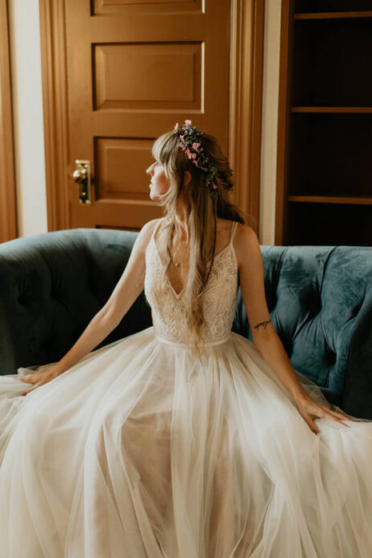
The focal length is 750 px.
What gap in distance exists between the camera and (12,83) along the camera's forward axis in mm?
3464

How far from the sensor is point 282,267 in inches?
101

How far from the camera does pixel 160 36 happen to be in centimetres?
316

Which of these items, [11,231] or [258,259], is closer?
[258,259]

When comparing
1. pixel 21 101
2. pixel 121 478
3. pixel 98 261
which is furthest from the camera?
pixel 21 101

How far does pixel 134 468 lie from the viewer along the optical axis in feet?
5.95

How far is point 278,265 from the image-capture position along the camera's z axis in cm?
259

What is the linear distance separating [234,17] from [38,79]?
957mm

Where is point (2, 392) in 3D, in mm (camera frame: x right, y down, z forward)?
(-530, 328, 2158)

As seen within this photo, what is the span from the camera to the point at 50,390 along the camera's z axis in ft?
6.84

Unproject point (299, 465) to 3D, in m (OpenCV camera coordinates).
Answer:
(0.27, 0.45, 1.78)

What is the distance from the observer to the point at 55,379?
7.14 feet

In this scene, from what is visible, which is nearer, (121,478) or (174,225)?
(121,478)

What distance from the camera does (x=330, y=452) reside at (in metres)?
1.82

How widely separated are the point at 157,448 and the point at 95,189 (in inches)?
70.7

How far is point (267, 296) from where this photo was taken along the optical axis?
2584 millimetres

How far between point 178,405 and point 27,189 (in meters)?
1.89

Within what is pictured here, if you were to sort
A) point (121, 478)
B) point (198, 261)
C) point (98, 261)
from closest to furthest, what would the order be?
point (121, 478) → point (198, 261) → point (98, 261)

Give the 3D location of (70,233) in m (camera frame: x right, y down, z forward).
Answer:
(-0.44, -0.17, 2.82)

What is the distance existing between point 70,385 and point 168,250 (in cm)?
48

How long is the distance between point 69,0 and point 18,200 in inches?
36.3

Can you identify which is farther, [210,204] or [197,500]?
[210,204]

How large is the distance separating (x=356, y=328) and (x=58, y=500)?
0.94 metres
